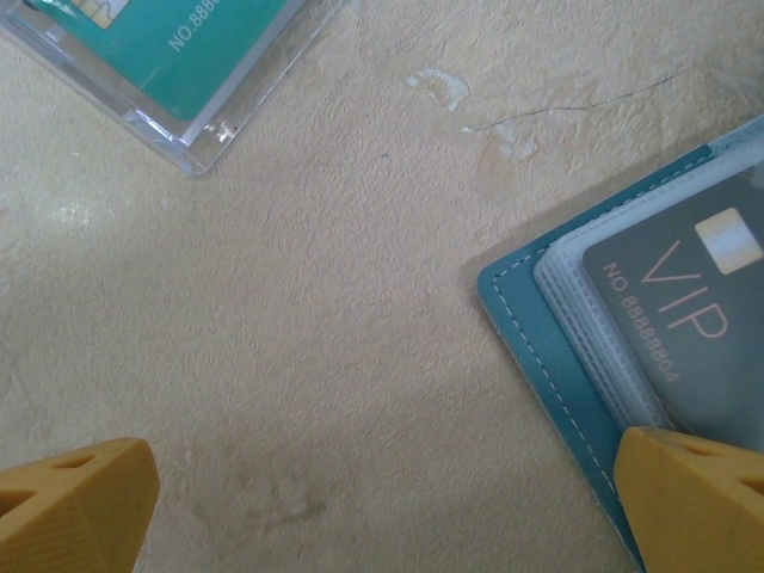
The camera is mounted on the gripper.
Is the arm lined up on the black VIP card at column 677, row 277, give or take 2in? No.
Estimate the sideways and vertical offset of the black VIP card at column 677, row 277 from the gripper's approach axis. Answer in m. 0.059m right, 0.032m up.
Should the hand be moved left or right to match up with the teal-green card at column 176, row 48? Left.
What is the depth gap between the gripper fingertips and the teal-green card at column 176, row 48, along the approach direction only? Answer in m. 0.048m.
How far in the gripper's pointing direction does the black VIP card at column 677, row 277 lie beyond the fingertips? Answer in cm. 1.5cm.
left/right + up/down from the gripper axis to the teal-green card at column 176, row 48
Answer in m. 0.047m left, 0.074m up.
